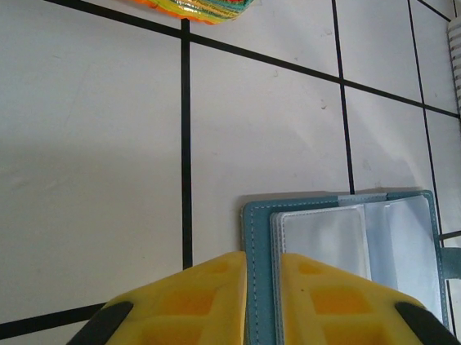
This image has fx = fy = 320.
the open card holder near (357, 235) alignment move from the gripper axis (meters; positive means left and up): -0.048, -0.037
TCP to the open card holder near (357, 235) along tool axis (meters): 0.058
